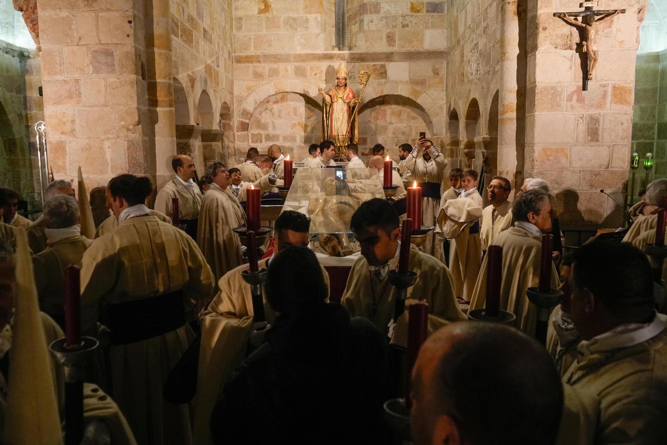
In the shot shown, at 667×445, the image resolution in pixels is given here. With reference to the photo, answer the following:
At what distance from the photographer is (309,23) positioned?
13.2 metres

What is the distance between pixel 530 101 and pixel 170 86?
467 centimetres

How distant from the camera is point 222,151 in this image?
12.0 metres

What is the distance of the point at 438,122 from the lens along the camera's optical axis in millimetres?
13102

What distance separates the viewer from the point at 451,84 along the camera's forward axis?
12250mm

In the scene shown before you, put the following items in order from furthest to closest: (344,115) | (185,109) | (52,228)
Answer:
(344,115) > (185,109) > (52,228)

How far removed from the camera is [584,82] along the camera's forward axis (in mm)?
5992

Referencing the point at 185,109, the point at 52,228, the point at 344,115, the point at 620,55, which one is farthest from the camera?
the point at 344,115

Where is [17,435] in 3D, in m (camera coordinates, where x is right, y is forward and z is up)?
(-0.58, 0.95, -0.39)

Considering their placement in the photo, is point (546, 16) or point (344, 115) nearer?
point (546, 16)

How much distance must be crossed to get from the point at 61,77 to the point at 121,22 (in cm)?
97

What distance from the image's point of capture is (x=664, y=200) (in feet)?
13.3

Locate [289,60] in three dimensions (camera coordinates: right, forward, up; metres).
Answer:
(-1.12, 13.18, 4.16)

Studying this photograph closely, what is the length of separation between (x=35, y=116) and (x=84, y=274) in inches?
447

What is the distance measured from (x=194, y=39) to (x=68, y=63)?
370 cm

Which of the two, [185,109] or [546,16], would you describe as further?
[185,109]

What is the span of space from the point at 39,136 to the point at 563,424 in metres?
12.8

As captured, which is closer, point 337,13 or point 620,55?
point 620,55

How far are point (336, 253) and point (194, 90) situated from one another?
6.79 metres

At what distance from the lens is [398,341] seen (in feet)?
5.90

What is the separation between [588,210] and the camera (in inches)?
248

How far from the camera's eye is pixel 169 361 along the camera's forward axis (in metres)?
2.99

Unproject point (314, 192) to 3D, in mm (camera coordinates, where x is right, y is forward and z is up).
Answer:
(-169, 4664, 273)
